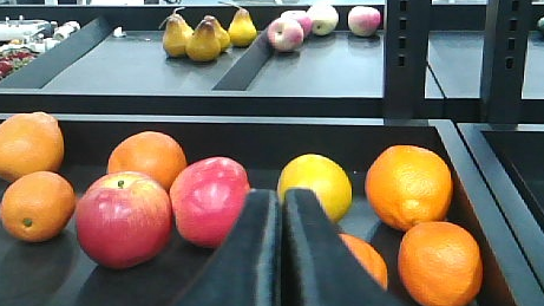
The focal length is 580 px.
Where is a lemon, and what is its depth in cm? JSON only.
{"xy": [316, 173], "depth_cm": 62.7}
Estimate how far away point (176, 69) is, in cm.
125.2
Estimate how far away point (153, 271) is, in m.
0.59
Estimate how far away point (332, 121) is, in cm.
78.5
